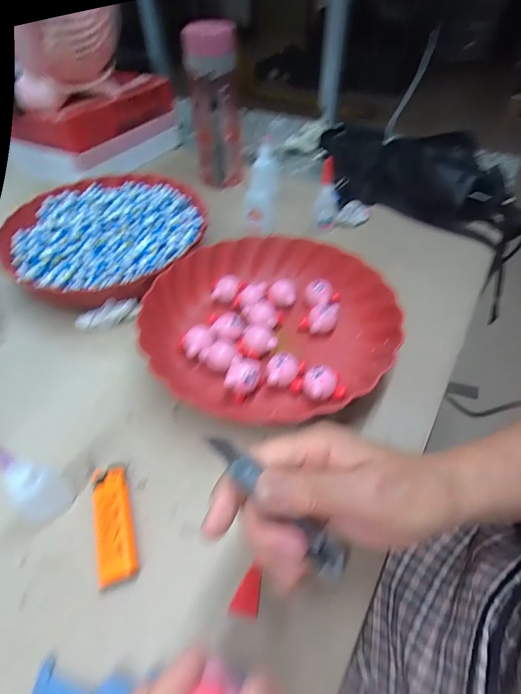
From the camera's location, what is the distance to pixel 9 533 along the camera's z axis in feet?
0.907

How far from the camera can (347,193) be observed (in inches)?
23.38

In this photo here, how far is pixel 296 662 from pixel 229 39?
0.667 m

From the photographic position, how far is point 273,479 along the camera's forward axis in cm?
18.9

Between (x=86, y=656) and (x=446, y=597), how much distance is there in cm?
26.0

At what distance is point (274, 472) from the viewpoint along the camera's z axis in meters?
0.192

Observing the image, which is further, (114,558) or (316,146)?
(316,146)

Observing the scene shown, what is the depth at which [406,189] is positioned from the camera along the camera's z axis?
22.08 inches

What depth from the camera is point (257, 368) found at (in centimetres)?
34.1

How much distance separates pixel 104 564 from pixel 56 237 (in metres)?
0.360

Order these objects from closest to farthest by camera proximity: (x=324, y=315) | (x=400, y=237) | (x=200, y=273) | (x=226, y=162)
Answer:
(x=324, y=315)
(x=200, y=273)
(x=400, y=237)
(x=226, y=162)

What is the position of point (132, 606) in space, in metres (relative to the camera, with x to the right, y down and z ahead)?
(-0.083, 0.168, 0.246)

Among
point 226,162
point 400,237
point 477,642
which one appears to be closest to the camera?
point 477,642

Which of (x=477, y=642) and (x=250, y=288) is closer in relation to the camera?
(x=477, y=642)

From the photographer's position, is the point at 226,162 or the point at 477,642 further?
the point at 226,162

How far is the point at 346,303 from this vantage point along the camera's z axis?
16.58 inches

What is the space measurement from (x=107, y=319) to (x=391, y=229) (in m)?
0.423

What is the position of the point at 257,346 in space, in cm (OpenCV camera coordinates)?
(-0.3, 0.0, 37.6)

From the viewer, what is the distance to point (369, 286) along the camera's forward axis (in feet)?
1.318

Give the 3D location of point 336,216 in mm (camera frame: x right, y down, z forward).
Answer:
(106, -183, 532)

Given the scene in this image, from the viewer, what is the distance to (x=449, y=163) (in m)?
0.553

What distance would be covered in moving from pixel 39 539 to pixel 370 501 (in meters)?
0.238

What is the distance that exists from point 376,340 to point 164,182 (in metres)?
0.376
